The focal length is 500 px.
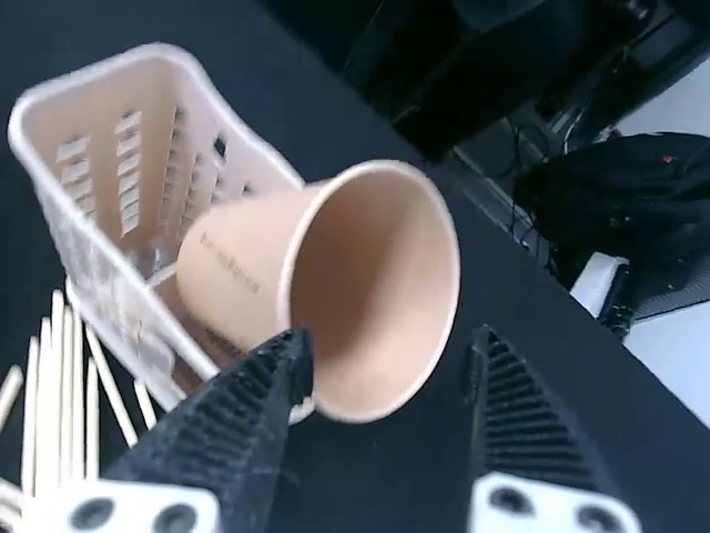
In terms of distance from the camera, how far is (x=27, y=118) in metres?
0.19

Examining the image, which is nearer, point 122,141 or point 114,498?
point 114,498

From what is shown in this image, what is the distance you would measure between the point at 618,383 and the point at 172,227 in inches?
14.42

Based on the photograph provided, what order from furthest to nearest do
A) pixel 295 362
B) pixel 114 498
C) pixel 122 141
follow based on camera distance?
pixel 122 141 > pixel 295 362 > pixel 114 498

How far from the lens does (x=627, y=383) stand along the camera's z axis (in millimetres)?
416

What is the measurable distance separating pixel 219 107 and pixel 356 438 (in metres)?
0.22

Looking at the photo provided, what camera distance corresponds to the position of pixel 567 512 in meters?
0.07

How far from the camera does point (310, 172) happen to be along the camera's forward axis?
0.39 meters

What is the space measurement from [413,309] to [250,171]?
0.337ft

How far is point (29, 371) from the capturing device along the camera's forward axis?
28.4 centimetres

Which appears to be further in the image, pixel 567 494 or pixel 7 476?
pixel 7 476

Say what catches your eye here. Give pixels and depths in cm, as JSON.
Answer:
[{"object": "basket", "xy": [112, 177], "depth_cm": 25.6}]

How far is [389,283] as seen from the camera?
214 millimetres

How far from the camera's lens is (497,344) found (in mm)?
118

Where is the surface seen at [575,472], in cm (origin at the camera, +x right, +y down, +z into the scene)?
(3.5, 3.4, 8.4)

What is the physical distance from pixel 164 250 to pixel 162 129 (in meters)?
0.11

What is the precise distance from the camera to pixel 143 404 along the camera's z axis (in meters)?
0.29

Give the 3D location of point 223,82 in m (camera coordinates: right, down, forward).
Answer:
(-0.109, -0.143, 0.389)
